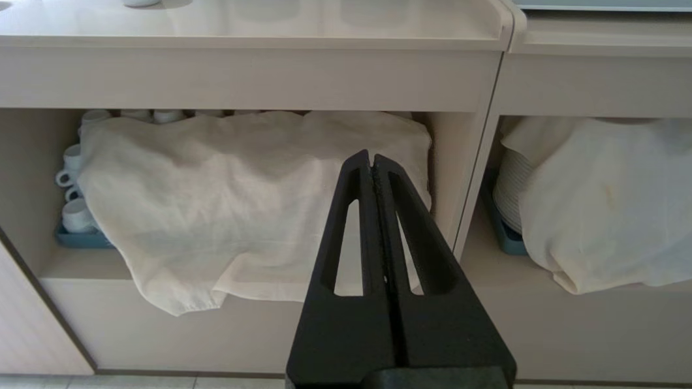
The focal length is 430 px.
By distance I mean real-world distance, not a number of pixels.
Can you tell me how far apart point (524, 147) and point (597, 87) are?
0.26 meters

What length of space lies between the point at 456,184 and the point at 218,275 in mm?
500

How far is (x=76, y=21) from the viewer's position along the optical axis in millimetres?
569

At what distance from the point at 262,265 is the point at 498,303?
0.49 meters

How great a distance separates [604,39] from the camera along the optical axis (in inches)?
21.40

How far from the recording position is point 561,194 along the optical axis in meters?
0.81

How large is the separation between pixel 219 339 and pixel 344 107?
2.210 feet

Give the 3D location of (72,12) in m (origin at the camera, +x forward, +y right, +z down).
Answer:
(0.600, -0.401, -0.268)

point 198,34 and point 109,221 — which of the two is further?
point 109,221

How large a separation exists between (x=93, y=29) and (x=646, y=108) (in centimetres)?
76.4

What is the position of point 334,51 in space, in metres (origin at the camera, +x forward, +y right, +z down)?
(0.540, -0.015, -0.184)

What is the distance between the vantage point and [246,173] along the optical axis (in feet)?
2.65

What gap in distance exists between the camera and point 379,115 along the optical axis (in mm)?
902

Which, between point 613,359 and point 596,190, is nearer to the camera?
point 596,190

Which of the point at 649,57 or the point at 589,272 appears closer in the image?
the point at 649,57

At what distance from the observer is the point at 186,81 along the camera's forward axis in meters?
0.57

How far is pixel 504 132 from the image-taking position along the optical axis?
846mm

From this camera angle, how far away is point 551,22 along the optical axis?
22.97 inches

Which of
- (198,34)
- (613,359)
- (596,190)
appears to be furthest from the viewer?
(613,359)

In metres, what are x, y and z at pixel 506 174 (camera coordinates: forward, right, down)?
(0.929, 0.349, -0.044)

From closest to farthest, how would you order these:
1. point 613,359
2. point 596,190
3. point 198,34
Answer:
point 198,34 → point 596,190 → point 613,359

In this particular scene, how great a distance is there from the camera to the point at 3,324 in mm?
927

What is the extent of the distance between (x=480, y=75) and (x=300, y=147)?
0.39 m
